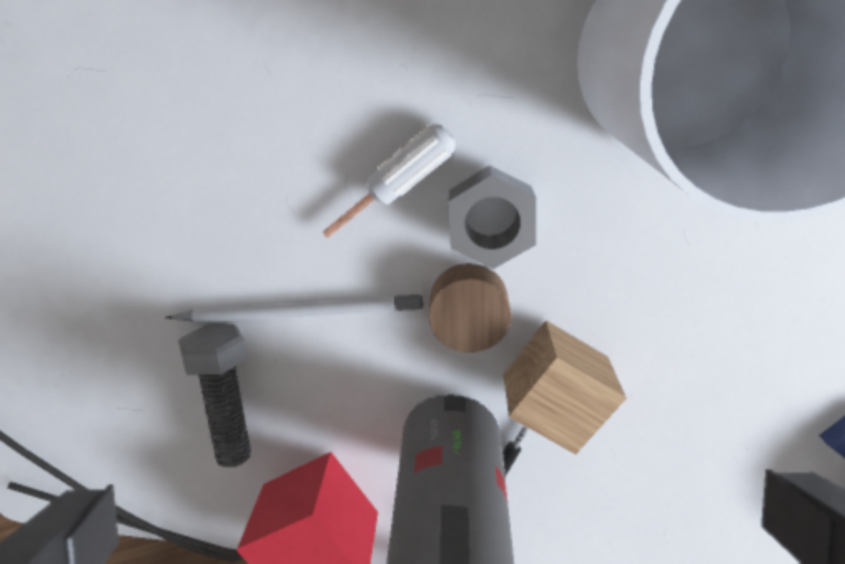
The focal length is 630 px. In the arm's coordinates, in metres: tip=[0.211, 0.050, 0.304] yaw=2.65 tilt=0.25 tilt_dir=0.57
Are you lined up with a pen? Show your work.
Pen: pixel (301, 308)
Where the gripper would land: (450, 188)
Gap right in the image ≈ -0.074 m
Gap up in the image ≈ -0.062 m
Image right, in the arm's axes = (cos(yaw), sin(yaw)) = (cos(2.65), sin(2.65)) = (-0.882, 0.472)
Image up, in the arm's axes = (-sin(yaw), cos(yaw)) = (-0.472, -0.882)
Move = gap right * image right + gap up * image up = -0.074 * (-0.882, 0.472) + (-0.062) * (-0.472, -0.882) = (0.095, 0.020) m
New position = tip + move = (0.211, 0.050) + (0.095, 0.020) = (0.306, 0.070) m
Length of the move = sqrt(0.095^2 + 0.020^2) = 0.097 m
Lined up (within 0.02 m)? 0.097 >= 0.02, so no
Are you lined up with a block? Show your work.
Block: pixel (561, 388)
Where the gripper would land: (450, 188)
Gap right in the image ≈ 0.053 m
Gap up in the image ≈ -0.084 m
Image right, in the arm's axes = (cos(yaw), sin(yaw)) = (cos(2.65), sin(2.65)) = (-0.882, 0.472)
Image up, in the arm's axes = (-sin(yaw), cos(yaw)) = (-0.472, -0.882)
Move = gap right * image right + gap up * image up = 0.053 * (-0.882, 0.472) + (-0.084) * (-0.472, -0.882) = (-0.007, 0.099) m
New position = tip + move = (0.211, 0.050) + (-0.007, 0.099) = (0.204, 0.149) m
Length of the move = sqrt((-0.007)^2 + 0.099^2) = 0.099 m
Lined up (within 0.02 m)? 0.099 >= 0.02, so no
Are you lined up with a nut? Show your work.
Nut: pixel (501, 242)
Where the gripper would land: (450, 188)
Gap right in the image ≈ 0.024 m
Gap up in the image ≈ -0.022 m
Image right, in the arm's axes = (cos(yaw), sin(yaw)) = (cos(2.65), sin(2.65)) = (-0.882, 0.472)
Image up, in the arm's axes = (-sin(yaw), cos(yaw)) = (-0.472, -0.882)
Move = gap right * image right + gap up * image up = 0.024 * (-0.882, 0.472) + (-0.022) * (-0.472, -0.882) = (-0.011, 0.031) m
New position = tip + move = (0.211, 0.050) + (-0.011, 0.031) = (0.200, 0.081) m
Length of the move = sqrt((-0.011)^2 + 0.031^2) = 0.033 m
Lined up (within 0.02 m)? 0.033 >= 0.02, so no
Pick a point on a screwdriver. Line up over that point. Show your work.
Screwdriver: pixel (403, 170)
Where the gripper would land: (450, 188)
Gap right in the image ≈ -0.021 m
Gap up in the image ≈ 0.012 m
Image right, in the arm's axes = (cos(yaw), sin(yaw)) = (cos(2.65), sin(2.65)) = (-0.882, 0.472)
Image up, in the arm's axes = (-sin(yaw), cos(yaw)) = (-0.472, -0.882)
Move = gap right * image right + gap up * image up = -0.021 * (-0.882, 0.472) + 0.012 * (-0.472, -0.882) = (0.013, -0.020) m
New position = tip + move = (0.211, 0.050) + (0.013, -0.020) = (0.224, 0.030) m
Length of the move = sqrt(0.013^2 + (-0.020)^2) = 0.024 m
Lined up before the move (within 0.02 m)? 0.024 >= 0.02, so no
